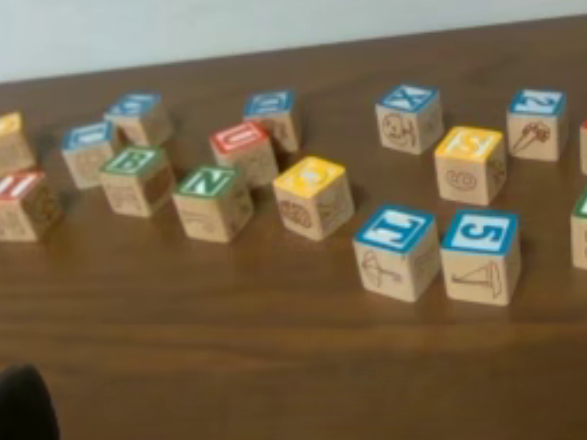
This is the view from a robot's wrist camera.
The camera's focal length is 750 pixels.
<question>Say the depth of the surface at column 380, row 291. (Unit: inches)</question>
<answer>14.2 inches</answer>
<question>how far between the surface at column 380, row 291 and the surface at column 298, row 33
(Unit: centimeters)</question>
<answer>32.1 centimeters</answer>
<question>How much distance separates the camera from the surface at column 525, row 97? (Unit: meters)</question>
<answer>0.417 meters</answer>
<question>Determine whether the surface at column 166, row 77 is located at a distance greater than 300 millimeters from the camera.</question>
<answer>Yep</answer>
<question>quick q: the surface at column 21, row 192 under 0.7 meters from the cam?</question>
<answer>Yep</answer>
